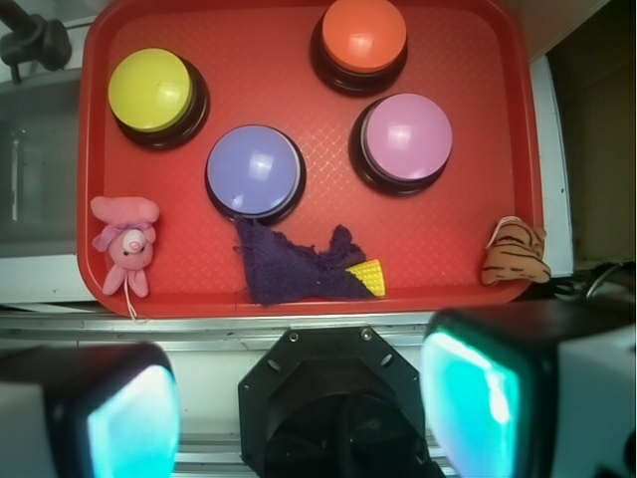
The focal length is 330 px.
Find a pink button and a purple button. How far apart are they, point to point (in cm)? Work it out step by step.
Pink button: at (407, 135), depth: about 25.7 cm
Purple button: at (256, 169), depth: about 25.8 cm
Difference across the image: about 12.3 cm
Depth difference = 25.8 - 25.7 = 0.1 cm
Distance = sqrt(difference across the image^2 + depth difference^2) = sqrt(12.3^2 + 0.1^2) = 12.3 cm
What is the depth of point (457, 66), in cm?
29.1
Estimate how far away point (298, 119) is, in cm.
28.6
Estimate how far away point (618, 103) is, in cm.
23.8
